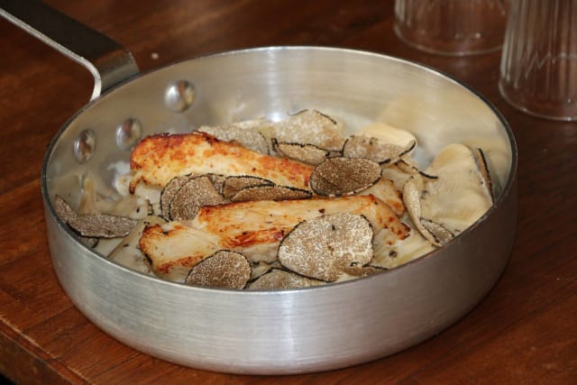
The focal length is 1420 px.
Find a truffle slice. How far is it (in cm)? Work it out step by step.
Location: (327, 246)
Edge pixels: (279, 258), (372, 235)
Span in pixels = √((372 − 279)² + (258 − 235)²) = 96 px
Actual span ≈ 4.0 cm
Distance from the camera = focal length × actual span / span in pixels = 1420 × 4.0 / 96 = 59.2 cm
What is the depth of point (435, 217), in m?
0.635
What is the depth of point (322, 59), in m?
0.723
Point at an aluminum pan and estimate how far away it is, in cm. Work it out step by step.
Location: (301, 310)
Edge pixels: (52, 249), (514, 187)
Span in pixels = √((514 − 52)² + (249 − 187)²) = 466 px
Actual span ≈ 18.8 cm
Distance from the camera = focal length × actual span / span in pixels = 1420 × 18.8 / 466 = 57.3 cm
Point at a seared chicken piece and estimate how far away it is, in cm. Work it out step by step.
Location: (250, 230)
Edge pixels: (141, 249), (388, 206)
Span in pixels = √((388 − 141)² + (249 − 206)²) = 251 px
Actual span ≈ 10.7 cm
Distance from the camera = focal length × actual span / span in pixels = 1420 × 10.7 / 251 = 60.5 cm
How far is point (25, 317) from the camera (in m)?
0.618
